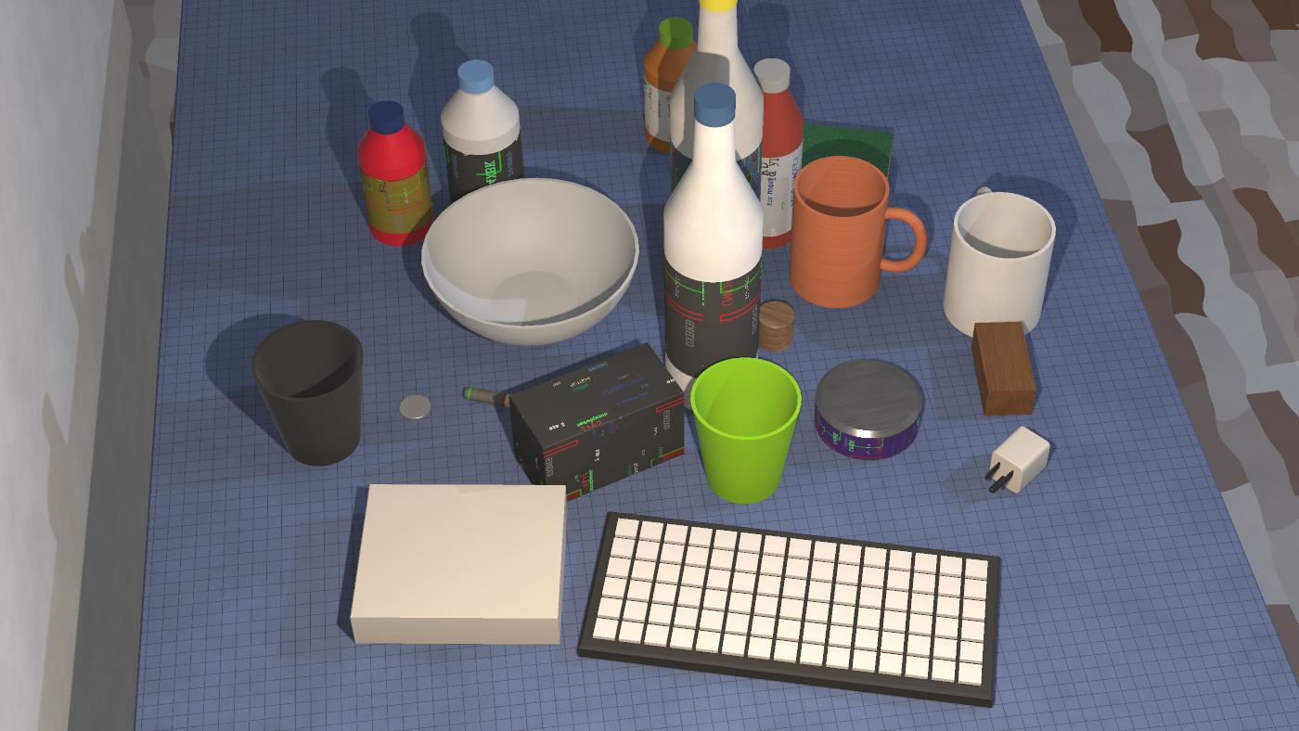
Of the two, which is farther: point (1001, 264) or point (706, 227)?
point (1001, 264)

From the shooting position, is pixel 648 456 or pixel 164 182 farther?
pixel 164 182

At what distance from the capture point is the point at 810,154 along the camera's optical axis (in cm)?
181.5

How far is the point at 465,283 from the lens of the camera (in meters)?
1.722

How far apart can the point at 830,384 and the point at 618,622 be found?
276mm

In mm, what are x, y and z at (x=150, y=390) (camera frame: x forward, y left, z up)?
(2099, 523, -26)

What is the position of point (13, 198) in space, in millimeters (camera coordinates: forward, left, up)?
(1577, 500, 132)

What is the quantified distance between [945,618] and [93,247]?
88.8cm

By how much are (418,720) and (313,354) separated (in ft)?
1.075

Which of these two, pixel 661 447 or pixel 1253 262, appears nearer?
pixel 661 447

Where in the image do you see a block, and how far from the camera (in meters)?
(1003,368), 1.625 meters

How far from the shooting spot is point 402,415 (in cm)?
163.8

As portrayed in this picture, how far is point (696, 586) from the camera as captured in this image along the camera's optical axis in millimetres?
1498

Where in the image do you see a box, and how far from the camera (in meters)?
[461, 565], 1.490 meters

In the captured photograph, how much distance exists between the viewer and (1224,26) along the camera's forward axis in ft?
9.810

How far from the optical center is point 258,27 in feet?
6.547

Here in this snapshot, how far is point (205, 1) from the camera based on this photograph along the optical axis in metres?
2.026

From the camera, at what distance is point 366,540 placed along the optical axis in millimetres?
1508

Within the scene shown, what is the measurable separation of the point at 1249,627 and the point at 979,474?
236 millimetres
